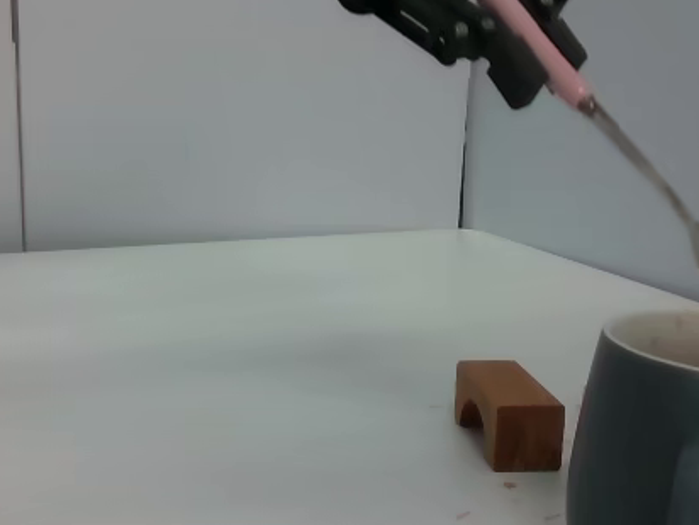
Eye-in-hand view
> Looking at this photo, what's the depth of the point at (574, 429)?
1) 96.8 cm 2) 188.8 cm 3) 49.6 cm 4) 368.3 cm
3
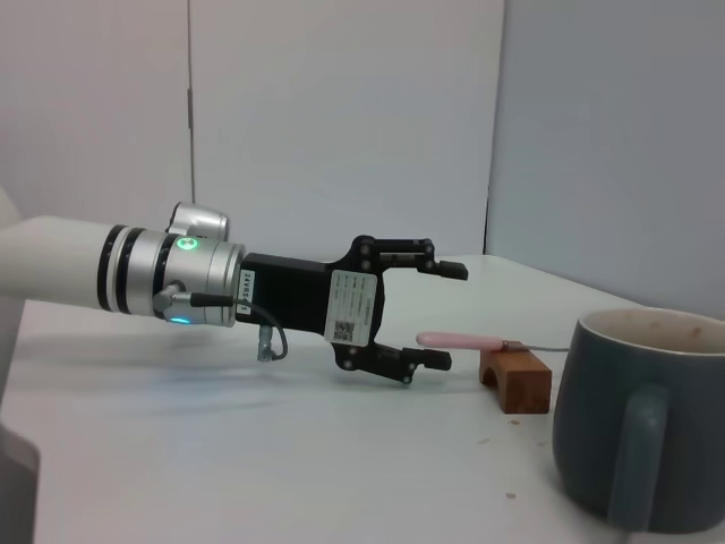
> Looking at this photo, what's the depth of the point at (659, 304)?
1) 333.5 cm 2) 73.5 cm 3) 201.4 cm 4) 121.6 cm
2
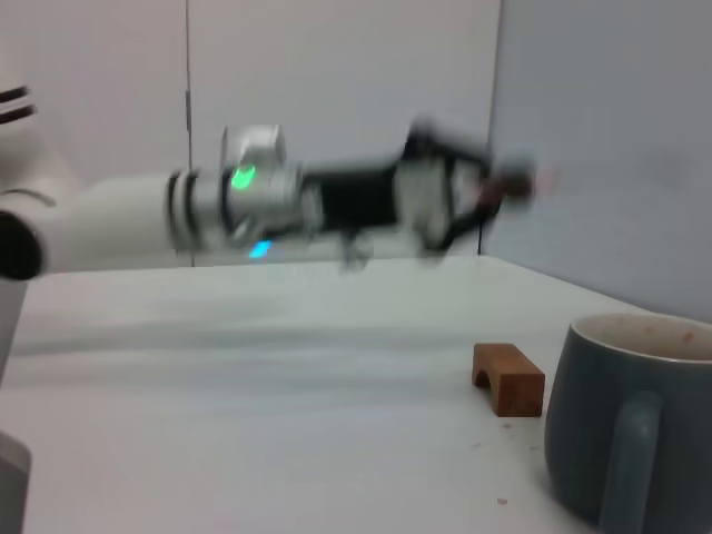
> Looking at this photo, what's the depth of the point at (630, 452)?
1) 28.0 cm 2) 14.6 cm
1
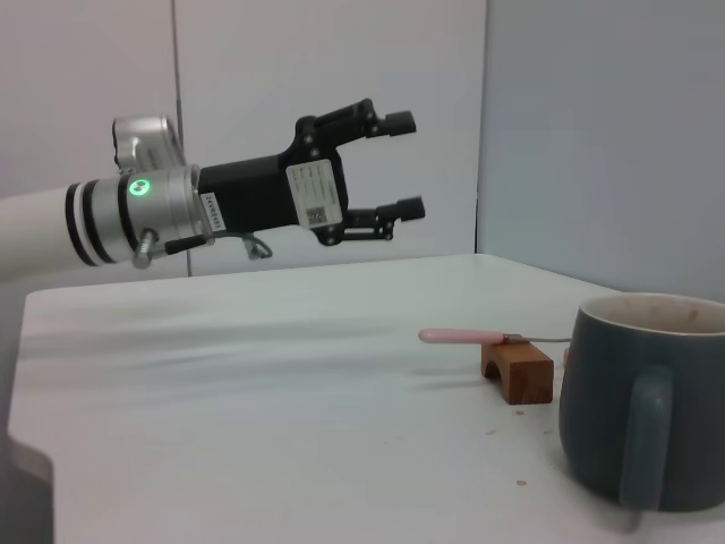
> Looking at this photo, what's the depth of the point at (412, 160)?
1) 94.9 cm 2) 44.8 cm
1
